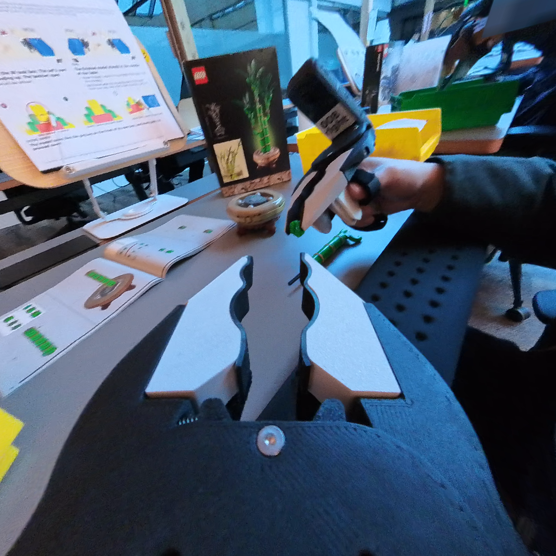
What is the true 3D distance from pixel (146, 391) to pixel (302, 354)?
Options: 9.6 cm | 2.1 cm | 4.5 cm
4.5 cm

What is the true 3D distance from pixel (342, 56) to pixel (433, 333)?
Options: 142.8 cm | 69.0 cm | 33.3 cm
142.8 cm

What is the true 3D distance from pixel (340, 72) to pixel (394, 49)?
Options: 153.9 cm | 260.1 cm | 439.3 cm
439.3 cm

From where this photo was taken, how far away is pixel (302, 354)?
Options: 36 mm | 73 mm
73 mm

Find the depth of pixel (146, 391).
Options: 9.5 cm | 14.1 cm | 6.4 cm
6.4 cm

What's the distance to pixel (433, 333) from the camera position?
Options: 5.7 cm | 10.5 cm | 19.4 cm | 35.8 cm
19.4 cm

